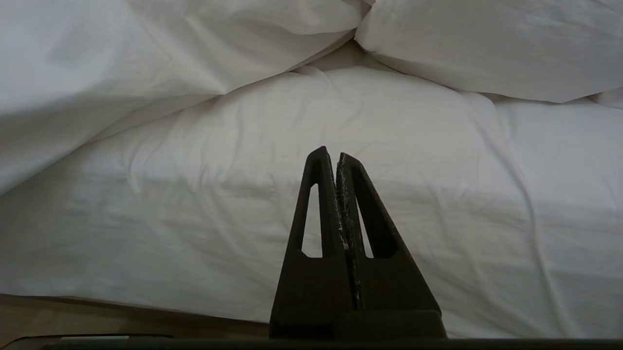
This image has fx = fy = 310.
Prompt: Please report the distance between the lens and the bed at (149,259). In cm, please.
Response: 34

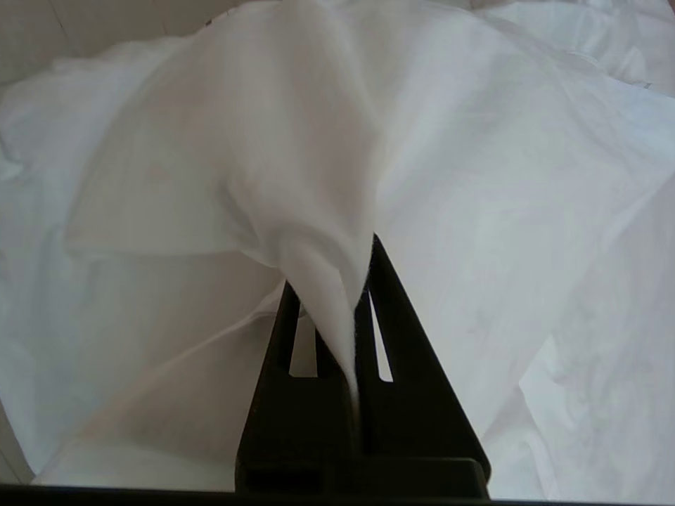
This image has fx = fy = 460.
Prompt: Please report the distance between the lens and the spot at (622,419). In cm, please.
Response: 97

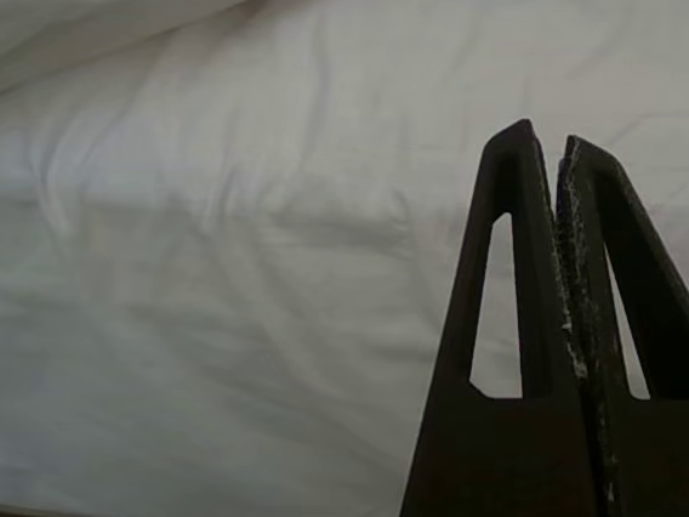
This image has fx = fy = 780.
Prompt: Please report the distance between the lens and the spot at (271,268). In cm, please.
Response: 29

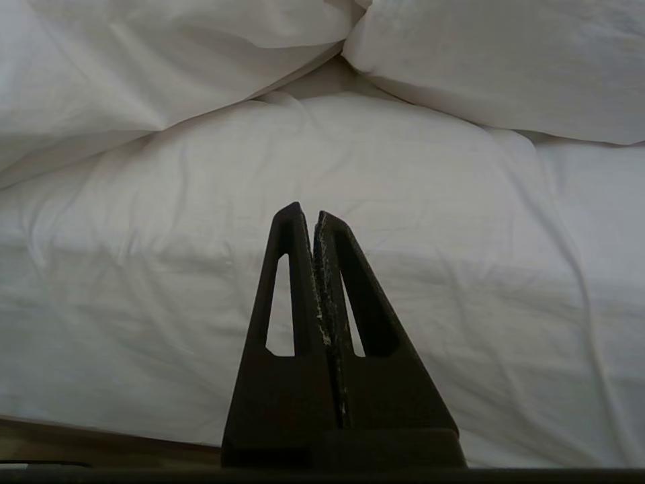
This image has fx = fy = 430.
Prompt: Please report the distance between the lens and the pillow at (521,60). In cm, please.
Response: 26

